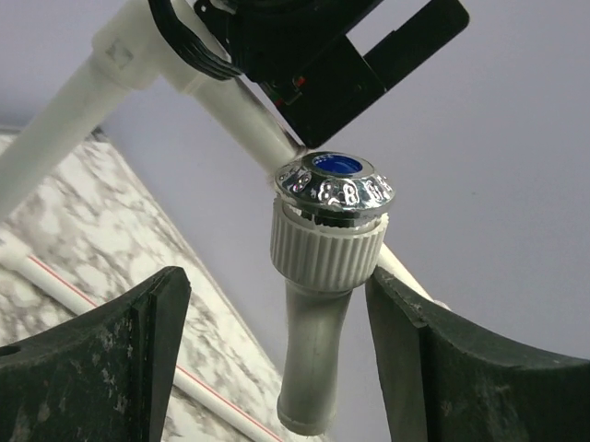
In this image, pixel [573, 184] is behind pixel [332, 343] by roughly 18.8 inches.
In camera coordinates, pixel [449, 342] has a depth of 3.1 inches.
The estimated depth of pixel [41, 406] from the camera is 2.4 inches.
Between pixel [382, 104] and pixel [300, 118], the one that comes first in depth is pixel [300, 118].
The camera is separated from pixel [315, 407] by 5.3 inches.
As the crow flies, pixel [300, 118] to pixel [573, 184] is 22.9 inches.
